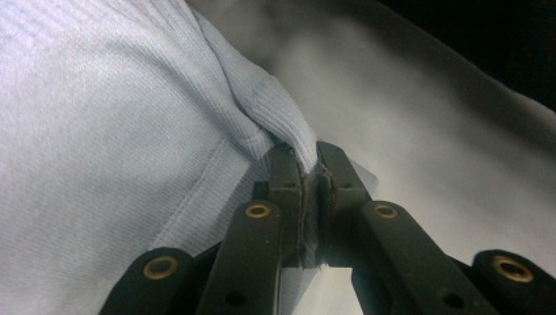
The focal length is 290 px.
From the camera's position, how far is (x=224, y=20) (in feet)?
0.52

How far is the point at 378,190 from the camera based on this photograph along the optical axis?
14.1 cm

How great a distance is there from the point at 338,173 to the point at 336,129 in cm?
6.4

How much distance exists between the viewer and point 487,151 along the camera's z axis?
6.05 inches

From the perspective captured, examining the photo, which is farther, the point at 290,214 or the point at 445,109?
the point at 445,109

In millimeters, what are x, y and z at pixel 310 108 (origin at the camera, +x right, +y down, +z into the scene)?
(17, -26, 150)

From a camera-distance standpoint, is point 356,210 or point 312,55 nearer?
point 356,210

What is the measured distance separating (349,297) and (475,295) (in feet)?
0.26

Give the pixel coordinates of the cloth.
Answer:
(131, 131)

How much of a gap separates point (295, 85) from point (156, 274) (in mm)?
118

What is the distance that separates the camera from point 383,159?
0.480ft

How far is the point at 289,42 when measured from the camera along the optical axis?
16.0 cm

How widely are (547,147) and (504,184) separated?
0.123 feet

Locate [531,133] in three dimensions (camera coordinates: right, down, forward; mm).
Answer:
(143, -14, 159)

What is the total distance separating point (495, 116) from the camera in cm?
16.0

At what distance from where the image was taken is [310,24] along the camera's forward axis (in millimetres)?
164

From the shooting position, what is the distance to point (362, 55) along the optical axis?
0.16 meters
